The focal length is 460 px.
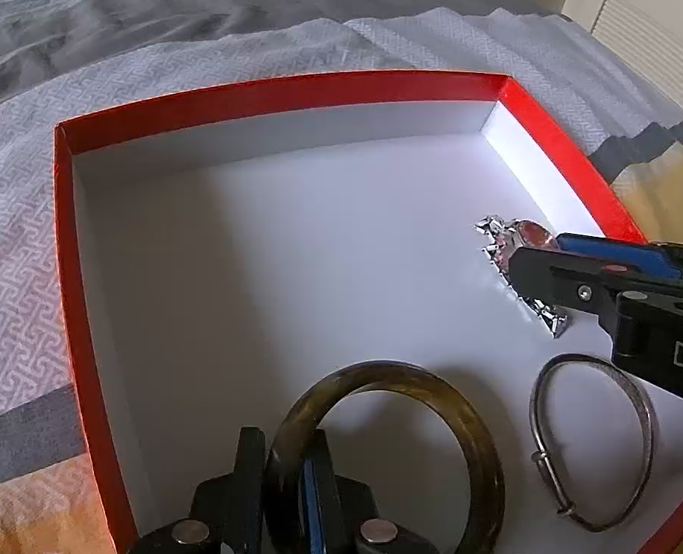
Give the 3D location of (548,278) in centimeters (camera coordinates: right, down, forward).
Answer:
(7.2, -0.1, 14.9)

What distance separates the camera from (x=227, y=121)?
0.543 feet

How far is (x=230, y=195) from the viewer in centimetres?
17.3

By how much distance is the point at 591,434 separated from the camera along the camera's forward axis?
150 millimetres

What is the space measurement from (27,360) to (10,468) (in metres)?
0.037

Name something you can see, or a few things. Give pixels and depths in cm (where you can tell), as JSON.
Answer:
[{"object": "silver bracelet", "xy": [593, 443]}, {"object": "red box", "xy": [269, 97], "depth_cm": 16.6}, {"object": "bed", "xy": [193, 4], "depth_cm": 29.0}, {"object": "dark olive bangle", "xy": [455, 420]}]

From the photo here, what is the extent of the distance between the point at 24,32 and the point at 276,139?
0.844 feet

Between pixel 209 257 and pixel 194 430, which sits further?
pixel 209 257

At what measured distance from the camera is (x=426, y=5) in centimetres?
35.8

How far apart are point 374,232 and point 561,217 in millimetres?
97

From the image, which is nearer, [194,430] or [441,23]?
[194,430]

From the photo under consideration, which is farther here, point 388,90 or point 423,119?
point 423,119

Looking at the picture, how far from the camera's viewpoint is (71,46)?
0.775ft

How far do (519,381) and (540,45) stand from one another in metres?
0.333

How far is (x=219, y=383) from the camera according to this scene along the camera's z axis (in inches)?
5.17

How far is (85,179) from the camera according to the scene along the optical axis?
0.488 feet

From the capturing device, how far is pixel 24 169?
6.61 inches

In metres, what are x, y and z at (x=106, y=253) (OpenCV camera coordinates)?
(-0.082, -0.010, 0.148)
